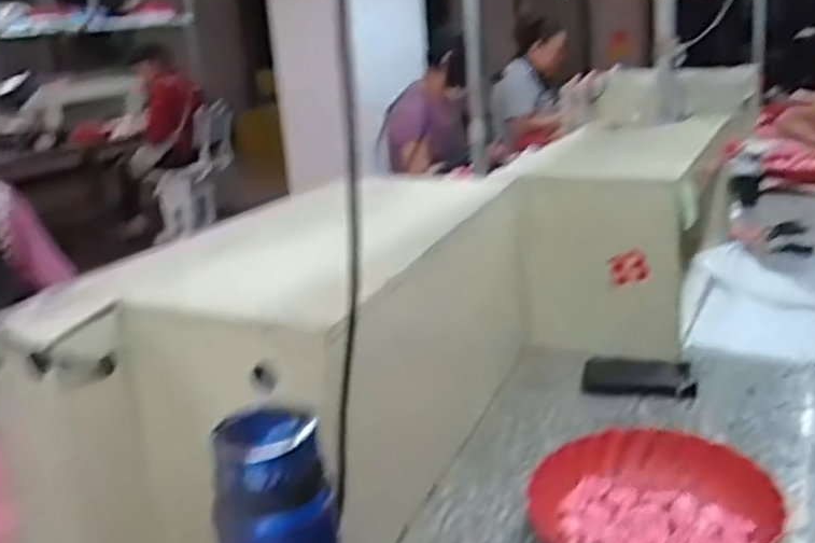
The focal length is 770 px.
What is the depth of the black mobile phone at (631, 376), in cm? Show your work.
Edges: (581, 378), (696, 382)
True size across the line of sight ≈ 16.4 cm
Size in the image = √((696 - 581)² + (382 - 378)²) = 115 px
Depth = focal length · true size / size in the image = 770 · 16.4 / 115 = 109.8 cm
